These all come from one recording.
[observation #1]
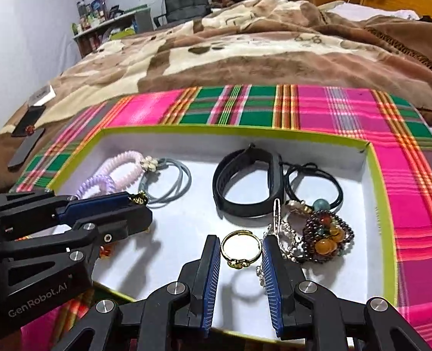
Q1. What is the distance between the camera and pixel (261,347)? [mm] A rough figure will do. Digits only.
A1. 104

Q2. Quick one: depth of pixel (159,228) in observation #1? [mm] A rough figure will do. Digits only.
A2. 175

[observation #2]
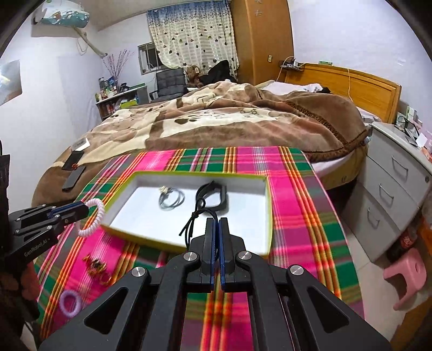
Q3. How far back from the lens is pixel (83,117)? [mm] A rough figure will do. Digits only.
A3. 1559

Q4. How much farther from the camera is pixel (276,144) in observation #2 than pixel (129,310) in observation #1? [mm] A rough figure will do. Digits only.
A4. 487

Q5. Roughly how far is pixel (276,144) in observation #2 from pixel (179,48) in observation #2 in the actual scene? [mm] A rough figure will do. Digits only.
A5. 2437

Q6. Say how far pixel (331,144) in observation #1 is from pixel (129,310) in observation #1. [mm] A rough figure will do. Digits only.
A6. 178

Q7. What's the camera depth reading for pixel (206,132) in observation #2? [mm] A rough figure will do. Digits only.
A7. 691

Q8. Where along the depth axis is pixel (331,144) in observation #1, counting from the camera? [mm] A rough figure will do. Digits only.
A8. 173

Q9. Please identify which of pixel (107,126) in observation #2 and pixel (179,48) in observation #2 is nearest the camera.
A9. pixel (107,126) in observation #2

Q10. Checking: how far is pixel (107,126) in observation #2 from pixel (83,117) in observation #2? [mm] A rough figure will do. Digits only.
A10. 1222

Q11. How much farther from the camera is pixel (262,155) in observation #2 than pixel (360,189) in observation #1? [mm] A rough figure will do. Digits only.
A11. 237

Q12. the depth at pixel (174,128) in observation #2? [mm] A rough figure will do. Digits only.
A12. 777

